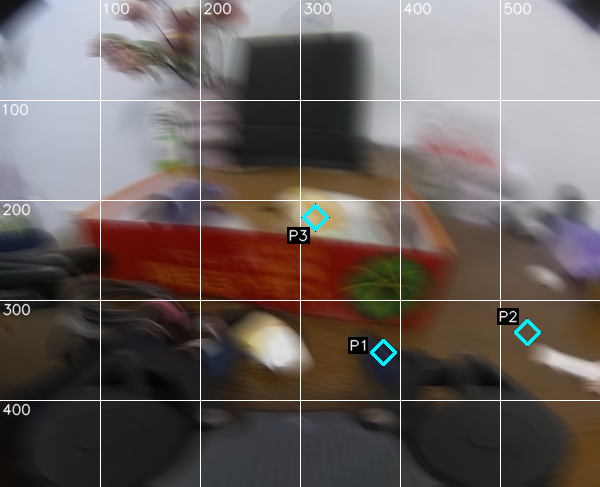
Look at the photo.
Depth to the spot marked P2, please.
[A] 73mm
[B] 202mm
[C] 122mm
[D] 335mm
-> B
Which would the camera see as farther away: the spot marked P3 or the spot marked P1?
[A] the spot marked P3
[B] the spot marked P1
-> A
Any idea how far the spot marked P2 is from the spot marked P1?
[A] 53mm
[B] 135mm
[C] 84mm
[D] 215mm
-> D
